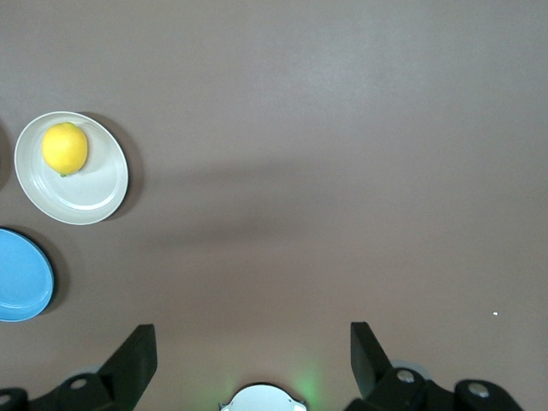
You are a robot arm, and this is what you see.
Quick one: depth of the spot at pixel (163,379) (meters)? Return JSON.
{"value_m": 0.708}
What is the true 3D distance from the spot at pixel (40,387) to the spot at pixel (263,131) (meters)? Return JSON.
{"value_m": 0.743}
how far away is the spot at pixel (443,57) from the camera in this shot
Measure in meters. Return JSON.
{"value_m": 0.525}
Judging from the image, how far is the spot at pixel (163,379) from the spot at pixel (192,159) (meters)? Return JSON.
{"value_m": 0.482}
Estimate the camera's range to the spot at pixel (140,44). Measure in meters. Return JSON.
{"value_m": 0.536}
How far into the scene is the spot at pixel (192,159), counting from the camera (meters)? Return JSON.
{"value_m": 0.582}
